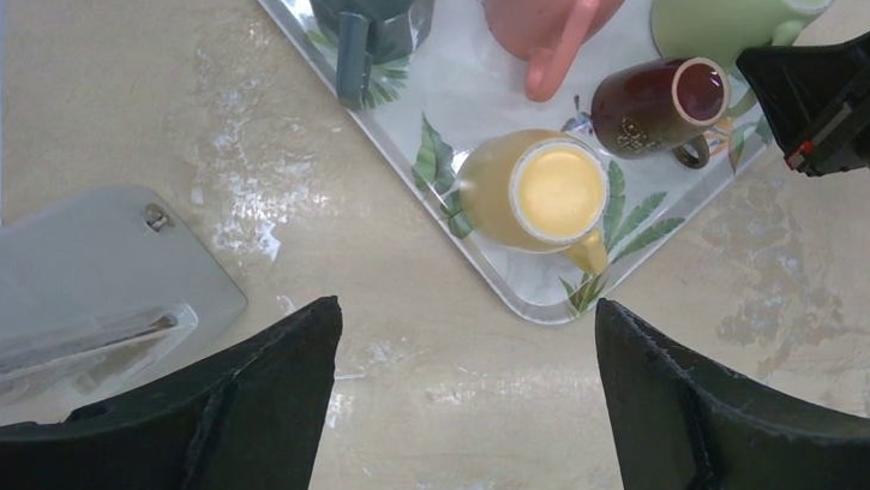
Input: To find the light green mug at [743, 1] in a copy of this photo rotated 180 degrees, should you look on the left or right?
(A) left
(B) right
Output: (A)
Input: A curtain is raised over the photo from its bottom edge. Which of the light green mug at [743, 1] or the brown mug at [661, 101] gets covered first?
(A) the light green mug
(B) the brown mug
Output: (B)
